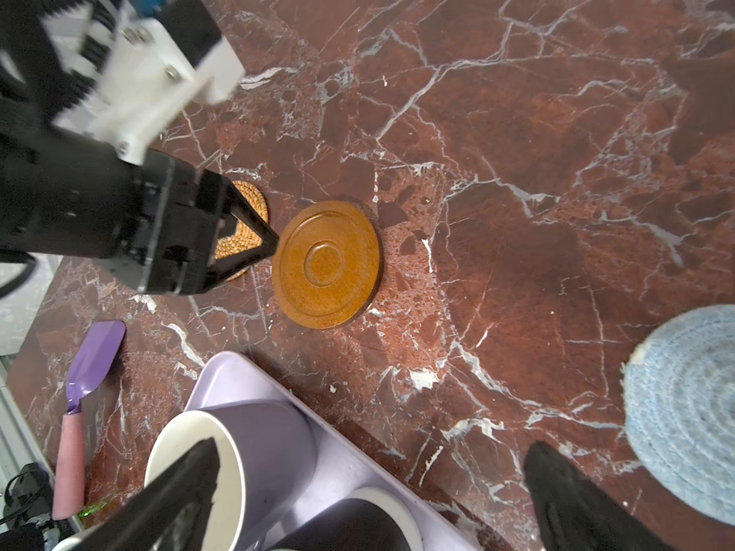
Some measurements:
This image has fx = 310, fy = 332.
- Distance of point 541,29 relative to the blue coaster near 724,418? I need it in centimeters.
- ~27.4 cm
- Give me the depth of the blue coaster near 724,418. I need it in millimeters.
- ~166 mm
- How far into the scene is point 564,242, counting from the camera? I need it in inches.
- ~8.5 in
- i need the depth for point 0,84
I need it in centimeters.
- ~11.3 cm
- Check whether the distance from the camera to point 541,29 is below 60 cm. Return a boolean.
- true
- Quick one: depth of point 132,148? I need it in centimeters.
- ~14.9 cm
